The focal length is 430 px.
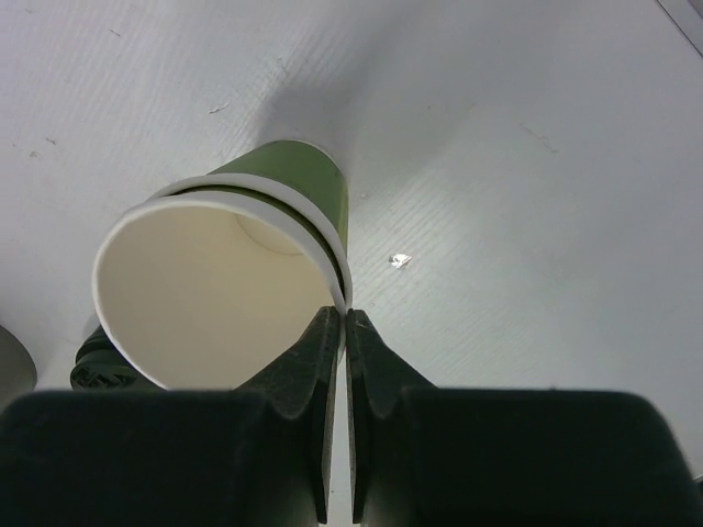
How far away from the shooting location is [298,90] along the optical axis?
0.229m

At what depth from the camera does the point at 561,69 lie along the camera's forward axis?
0.215 m

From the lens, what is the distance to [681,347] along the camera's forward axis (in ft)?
0.954

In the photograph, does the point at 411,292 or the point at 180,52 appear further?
the point at 411,292

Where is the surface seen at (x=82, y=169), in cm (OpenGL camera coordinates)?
(-16.3, 5.6, -26.1)

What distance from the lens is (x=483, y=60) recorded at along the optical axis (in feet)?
0.706

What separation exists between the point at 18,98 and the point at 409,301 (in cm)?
26.2

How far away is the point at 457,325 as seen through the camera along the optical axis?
0.969ft

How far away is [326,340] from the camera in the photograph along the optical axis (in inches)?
4.29

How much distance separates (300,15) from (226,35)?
0.129 ft

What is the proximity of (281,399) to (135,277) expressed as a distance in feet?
0.330

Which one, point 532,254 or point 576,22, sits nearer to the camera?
point 576,22

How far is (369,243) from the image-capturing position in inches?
10.65

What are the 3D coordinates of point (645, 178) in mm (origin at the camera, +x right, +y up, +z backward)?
(164, 46, -238)

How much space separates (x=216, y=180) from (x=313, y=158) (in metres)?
0.084

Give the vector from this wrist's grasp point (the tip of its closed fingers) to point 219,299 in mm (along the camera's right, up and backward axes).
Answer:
(-52, 3, -32)

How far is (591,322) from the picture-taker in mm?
286

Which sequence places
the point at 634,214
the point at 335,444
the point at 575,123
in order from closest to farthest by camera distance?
the point at 575,123 → the point at 634,214 → the point at 335,444

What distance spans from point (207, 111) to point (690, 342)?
0.342m

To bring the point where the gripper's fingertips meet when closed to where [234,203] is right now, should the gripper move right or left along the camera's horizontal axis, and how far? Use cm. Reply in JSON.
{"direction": "left", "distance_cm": 3.0}

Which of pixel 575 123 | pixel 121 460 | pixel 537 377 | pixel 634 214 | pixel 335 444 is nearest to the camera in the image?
pixel 121 460

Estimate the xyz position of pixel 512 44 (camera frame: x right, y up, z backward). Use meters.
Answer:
(0.080, 0.107, -0.211)

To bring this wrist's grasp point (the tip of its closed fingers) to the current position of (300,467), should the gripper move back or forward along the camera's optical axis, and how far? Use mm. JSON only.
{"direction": "back", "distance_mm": 95}

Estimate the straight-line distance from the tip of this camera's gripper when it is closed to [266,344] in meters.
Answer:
0.042

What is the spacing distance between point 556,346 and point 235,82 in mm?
264

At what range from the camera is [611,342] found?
0.960 feet

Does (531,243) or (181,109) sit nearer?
(181,109)
